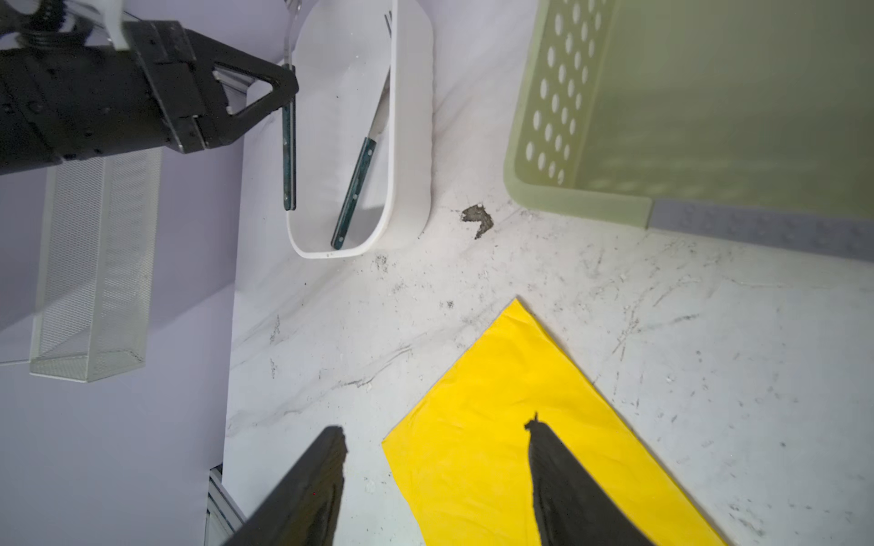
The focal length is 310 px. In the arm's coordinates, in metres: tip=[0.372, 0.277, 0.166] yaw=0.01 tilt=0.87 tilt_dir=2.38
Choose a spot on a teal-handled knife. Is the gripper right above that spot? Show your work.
Teal-handled knife: pixel (380, 118)
Where the gripper would land: (568, 361)
Error right in the picture: about -0.177 m
Error up in the picture: about 0.218 m
Picture right, in the arm's axes = (cos(yaw), sin(yaw)) = (cos(0.01), sin(0.01)) = (1.000, 0.010)
Picture up, in the arm's axes = (-sin(yaw), cos(yaw)) = (-0.010, 1.000)
Move = error right * picture right + error up * picture up = -0.177 * (1.000, 0.010) + 0.218 * (-0.010, 1.000) = (-0.179, 0.216) m
Target = tip + move = (0.372, 0.277) + (-0.179, 0.216) = (0.193, 0.493) m
Length of the move = sqrt((-0.179)^2 + 0.216^2) = 0.281 m
Lined up (within 0.02 m)? 0.281 >= 0.02, so no
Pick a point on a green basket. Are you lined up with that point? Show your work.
Green basket: pixel (690, 101)
Where the gripper would land: (568, 361)
Error right in the picture: about 0.072 m
Error up in the picture: about 0.142 m
Picture right, in the arm's axes = (cos(yaw), sin(yaw)) = (cos(0.01), sin(0.01)) = (1.000, 0.010)
Picture up, in the arm's axes = (-sin(yaw), cos(yaw)) = (-0.010, 1.000)
Move = error right * picture right + error up * picture up = 0.072 * (1.000, 0.010) + 0.142 * (-0.010, 1.000) = (0.071, 0.143) m
Target = tip + move = (0.372, 0.277) + (0.071, 0.143) = (0.443, 0.420) m
Length of the move = sqrt(0.071^2 + 0.143^2) = 0.160 m
Lined up (within 0.02 m)? 0.160 >= 0.02, so no
